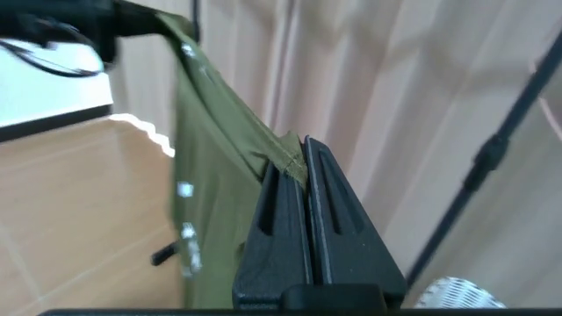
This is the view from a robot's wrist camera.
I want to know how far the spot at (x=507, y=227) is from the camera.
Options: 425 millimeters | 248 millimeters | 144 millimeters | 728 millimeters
728 millimeters

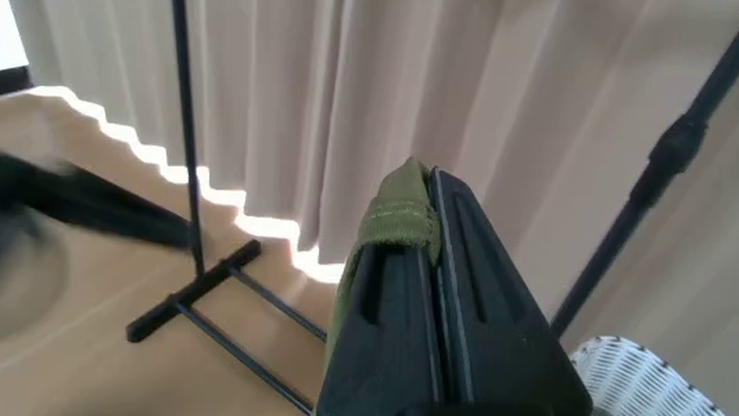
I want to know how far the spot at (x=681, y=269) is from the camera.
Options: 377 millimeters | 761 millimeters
761 millimeters

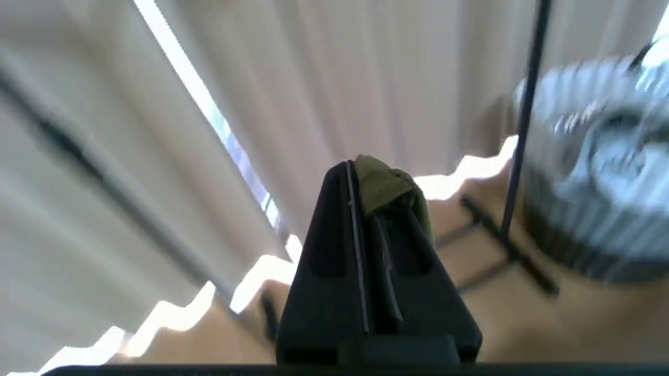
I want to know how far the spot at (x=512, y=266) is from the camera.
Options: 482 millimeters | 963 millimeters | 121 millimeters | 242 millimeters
963 millimeters

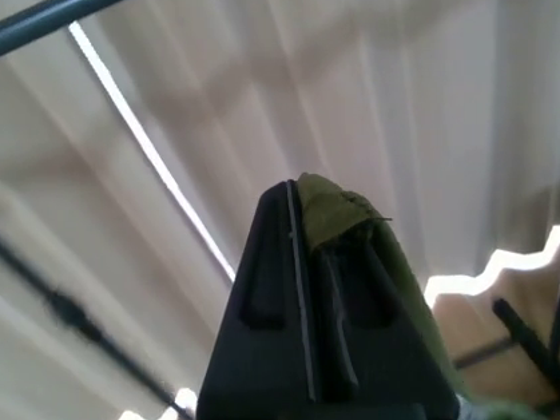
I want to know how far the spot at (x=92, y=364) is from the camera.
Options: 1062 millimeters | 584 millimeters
1062 millimeters

